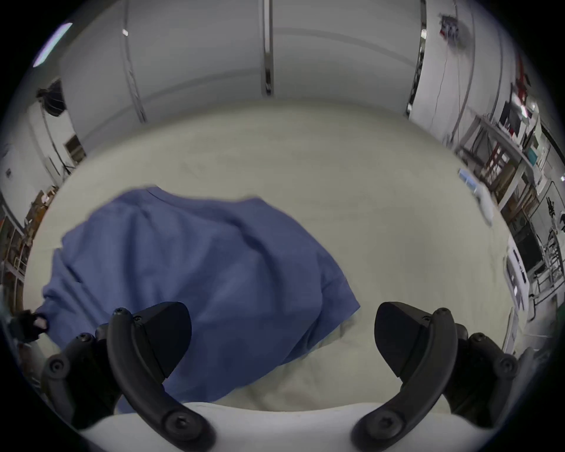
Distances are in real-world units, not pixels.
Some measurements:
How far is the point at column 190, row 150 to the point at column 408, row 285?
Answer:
approx. 39.5 centimeters
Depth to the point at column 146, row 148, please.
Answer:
approx. 31.0 centimeters
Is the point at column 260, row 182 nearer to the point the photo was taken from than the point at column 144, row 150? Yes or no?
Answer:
yes
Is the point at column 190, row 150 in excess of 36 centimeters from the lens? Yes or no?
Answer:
no
